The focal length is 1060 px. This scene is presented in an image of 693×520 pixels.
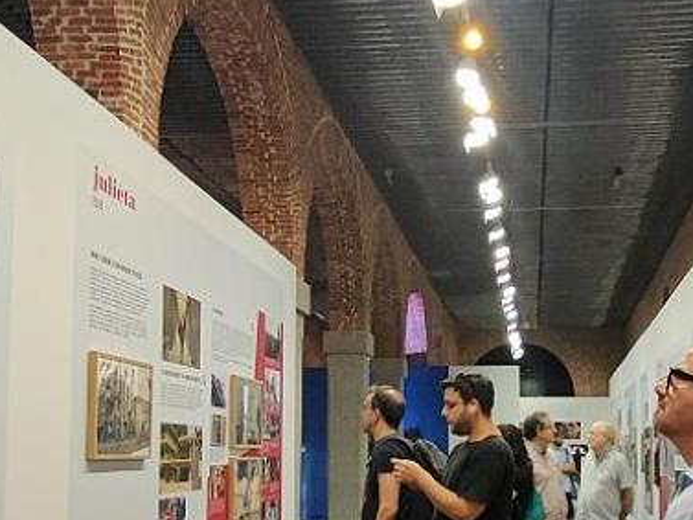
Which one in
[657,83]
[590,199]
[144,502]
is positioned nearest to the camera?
[144,502]

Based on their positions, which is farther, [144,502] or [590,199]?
[590,199]

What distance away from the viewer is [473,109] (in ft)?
30.2

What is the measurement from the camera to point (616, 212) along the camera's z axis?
1576 centimetres

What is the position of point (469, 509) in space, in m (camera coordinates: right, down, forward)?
(0.45, 0.91, 3.78)

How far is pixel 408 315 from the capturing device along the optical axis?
1761cm

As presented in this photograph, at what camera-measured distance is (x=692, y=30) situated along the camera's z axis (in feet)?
29.6

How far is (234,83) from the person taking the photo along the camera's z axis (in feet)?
29.2

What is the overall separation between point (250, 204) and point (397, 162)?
4164 millimetres

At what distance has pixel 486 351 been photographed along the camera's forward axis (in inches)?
1218

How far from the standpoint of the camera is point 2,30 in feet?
14.3

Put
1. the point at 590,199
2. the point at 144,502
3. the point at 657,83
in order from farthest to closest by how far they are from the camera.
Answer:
1. the point at 590,199
2. the point at 657,83
3. the point at 144,502

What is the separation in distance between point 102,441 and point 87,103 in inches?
61.5

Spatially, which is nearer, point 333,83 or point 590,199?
point 333,83

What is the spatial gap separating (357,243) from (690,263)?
5057 mm

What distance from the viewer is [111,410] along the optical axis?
5007 mm

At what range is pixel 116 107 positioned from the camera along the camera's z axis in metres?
6.01

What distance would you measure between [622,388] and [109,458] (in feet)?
50.9

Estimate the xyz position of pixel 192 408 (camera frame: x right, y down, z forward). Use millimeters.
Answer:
(-896, 880, 6240)

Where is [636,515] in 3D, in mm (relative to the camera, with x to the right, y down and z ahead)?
(5039, 4427, 17695)

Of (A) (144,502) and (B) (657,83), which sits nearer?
(A) (144,502)

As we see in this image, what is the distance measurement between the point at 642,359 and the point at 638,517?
376 centimetres

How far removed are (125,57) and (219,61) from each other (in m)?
2.59
